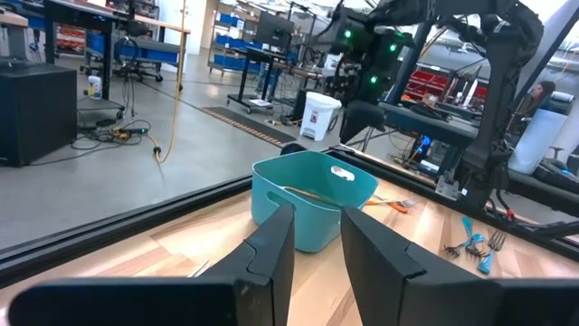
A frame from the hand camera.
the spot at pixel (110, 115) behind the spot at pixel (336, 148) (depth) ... 2.37 m
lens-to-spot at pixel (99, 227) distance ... 0.32 m
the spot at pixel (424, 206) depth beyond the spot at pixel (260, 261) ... 0.58 m
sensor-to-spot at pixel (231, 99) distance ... 5.16 m
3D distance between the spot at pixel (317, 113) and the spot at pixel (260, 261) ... 4.38 m
